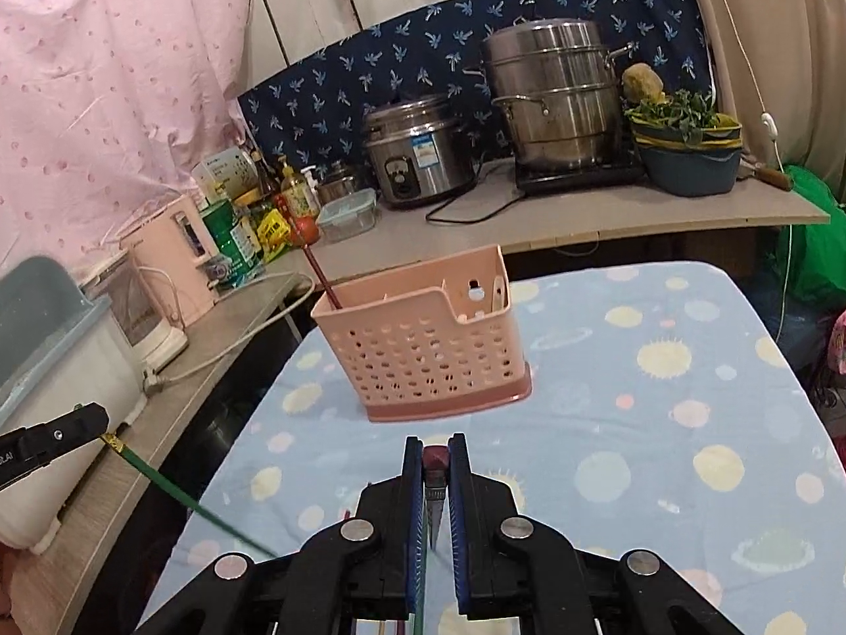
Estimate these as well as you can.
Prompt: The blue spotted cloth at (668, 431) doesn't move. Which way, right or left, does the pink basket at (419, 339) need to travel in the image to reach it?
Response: Right.

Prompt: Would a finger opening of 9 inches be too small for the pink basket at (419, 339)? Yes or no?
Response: No.

